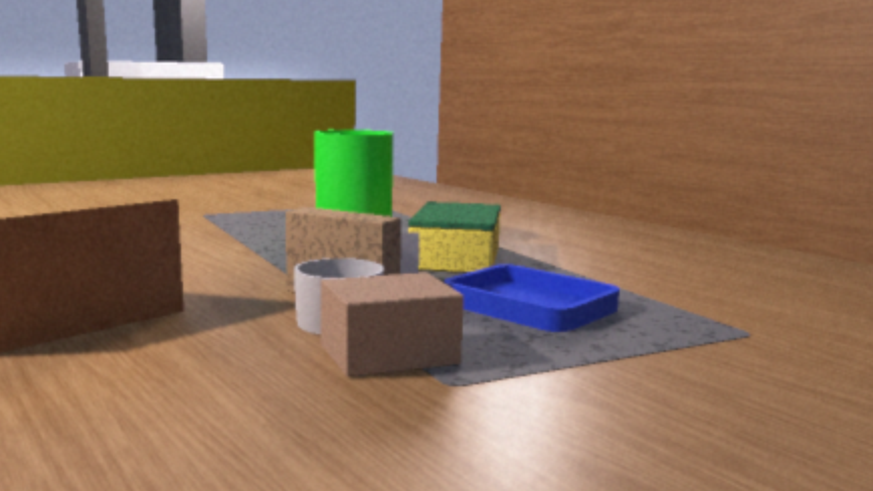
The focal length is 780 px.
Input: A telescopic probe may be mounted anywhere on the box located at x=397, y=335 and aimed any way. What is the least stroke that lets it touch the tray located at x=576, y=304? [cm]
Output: 6.1
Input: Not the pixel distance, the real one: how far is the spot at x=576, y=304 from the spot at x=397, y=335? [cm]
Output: 13.8
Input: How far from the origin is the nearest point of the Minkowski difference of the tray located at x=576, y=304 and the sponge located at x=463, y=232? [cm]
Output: 2.8
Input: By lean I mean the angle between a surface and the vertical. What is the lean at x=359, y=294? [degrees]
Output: 88
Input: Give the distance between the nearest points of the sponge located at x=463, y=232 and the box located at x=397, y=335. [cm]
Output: 16.2
